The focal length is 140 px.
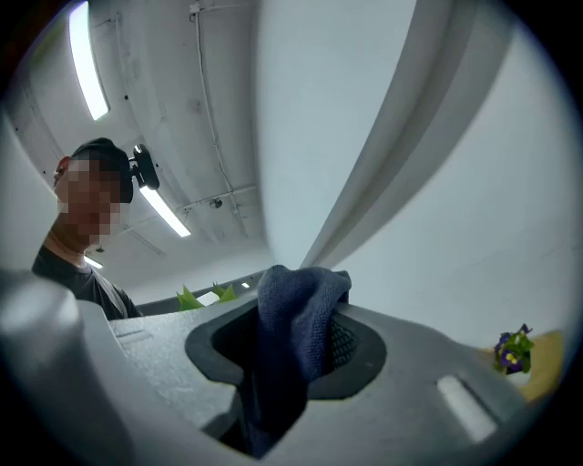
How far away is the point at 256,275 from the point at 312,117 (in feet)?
10.233

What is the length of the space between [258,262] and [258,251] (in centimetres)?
28.1

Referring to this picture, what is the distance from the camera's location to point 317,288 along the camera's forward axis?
0.092 meters

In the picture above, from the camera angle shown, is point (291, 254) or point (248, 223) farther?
point (248, 223)

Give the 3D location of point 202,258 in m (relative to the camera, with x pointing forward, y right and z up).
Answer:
(2.973, -2.090, -0.701)

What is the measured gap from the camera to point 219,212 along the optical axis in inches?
97.83

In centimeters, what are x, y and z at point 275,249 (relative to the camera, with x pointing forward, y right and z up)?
(224.9, -22.5, -32.8)

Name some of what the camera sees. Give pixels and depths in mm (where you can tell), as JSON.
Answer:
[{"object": "cloth", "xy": [294, 321], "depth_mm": 86}, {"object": "purple-flowered pot", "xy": [510, 349]}]

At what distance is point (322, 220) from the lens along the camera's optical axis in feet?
2.027

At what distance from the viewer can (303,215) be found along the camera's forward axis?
801mm

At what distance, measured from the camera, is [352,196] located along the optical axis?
0.502 meters

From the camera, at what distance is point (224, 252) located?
3.136 meters

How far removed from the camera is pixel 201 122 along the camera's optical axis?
1.230 meters

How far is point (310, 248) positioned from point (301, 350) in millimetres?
787

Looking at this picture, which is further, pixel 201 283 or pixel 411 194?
pixel 201 283

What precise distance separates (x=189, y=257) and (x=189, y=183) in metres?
2.044

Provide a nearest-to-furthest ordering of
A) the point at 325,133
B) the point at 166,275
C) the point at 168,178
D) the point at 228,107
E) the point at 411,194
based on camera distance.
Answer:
1. the point at 411,194
2. the point at 325,133
3. the point at 228,107
4. the point at 168,178
5. the point at 166,275

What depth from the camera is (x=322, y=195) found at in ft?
1.844
